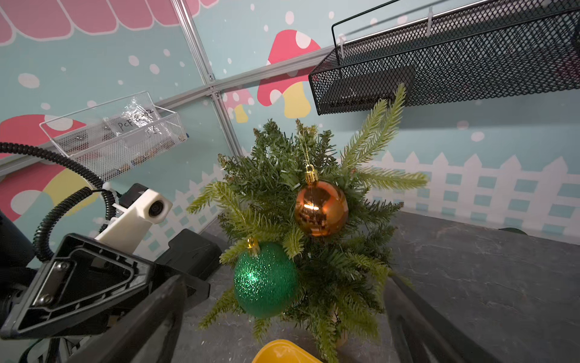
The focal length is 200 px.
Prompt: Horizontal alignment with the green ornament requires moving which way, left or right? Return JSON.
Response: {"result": "left"}

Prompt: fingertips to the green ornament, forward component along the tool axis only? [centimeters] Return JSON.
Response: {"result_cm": 5.3}

